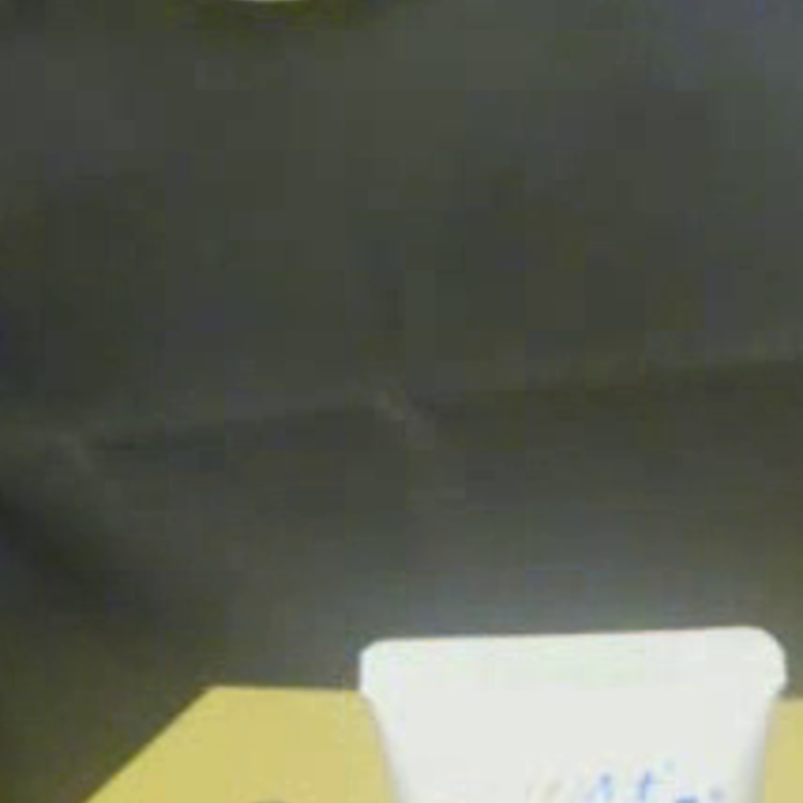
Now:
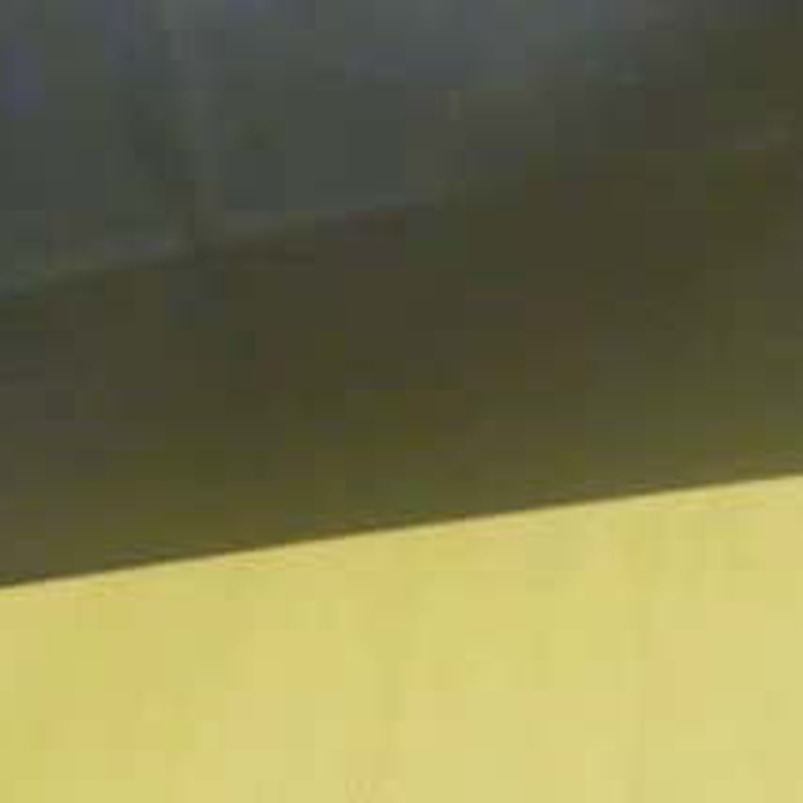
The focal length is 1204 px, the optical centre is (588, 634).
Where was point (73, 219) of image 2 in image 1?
[767, 293]
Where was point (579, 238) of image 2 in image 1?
out of view
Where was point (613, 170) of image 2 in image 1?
out of view
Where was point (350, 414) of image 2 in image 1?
out of view
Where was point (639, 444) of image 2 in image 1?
out of view
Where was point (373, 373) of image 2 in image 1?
out of view
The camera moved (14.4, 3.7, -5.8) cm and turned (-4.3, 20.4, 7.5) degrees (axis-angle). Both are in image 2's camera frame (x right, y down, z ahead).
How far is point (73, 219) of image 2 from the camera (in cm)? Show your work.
In image 1: (767, 293)
Lens distortion: too large to triangulate
Depth ≈ 57.0 cm
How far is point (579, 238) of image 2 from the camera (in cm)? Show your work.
In image 1: out of view, so can't triangulate
Depth ≈ 54.9 cm
